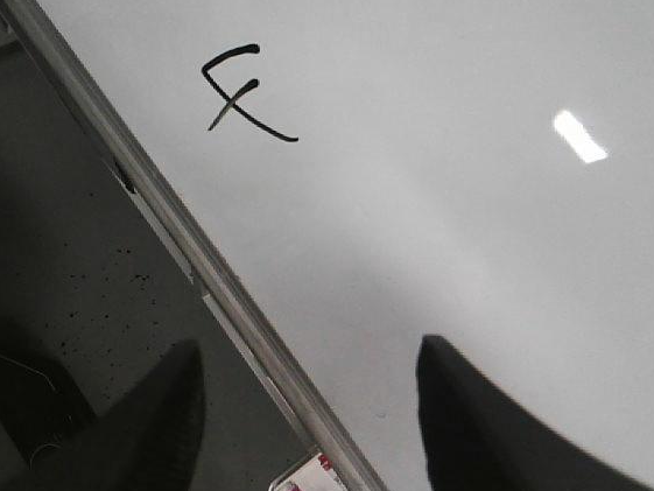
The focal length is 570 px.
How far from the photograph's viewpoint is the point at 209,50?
0.296 meters

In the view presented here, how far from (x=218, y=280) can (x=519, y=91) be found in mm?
185

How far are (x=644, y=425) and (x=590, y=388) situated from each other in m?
0.023

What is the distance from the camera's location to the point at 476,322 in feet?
0.846

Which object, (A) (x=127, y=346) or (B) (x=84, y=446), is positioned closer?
(B) (x=84, y=446)

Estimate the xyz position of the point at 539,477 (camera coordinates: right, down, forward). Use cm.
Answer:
(2.5, 2.7, 6.9)

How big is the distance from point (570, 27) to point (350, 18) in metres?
0.092

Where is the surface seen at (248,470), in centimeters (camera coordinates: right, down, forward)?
(-13.8, 39.7, 102.8)

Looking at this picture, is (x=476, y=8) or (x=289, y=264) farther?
(x=289, y=264)

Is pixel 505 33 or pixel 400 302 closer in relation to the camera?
pixel 505 33

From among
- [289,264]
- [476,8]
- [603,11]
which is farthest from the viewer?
[289,264]

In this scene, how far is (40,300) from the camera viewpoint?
3.558 feet

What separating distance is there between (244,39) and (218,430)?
88.9 centimetres

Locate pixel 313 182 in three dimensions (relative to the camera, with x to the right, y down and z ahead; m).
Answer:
(-0.007, -0.031, 0.283)

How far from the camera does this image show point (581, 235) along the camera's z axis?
227 mm

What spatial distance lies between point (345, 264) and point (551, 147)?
0.362 feet

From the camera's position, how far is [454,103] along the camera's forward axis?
23.9 centimetres

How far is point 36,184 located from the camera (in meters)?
1.147

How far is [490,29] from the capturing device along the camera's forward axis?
0.737 ft

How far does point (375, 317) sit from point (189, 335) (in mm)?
870

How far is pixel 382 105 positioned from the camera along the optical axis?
255 millimetres

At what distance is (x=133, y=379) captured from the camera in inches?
41.77

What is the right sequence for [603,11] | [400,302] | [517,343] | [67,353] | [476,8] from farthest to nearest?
1. [67,353]
2. [400,302]
3. [517,343]
4. [476,8]
5. [603,11]
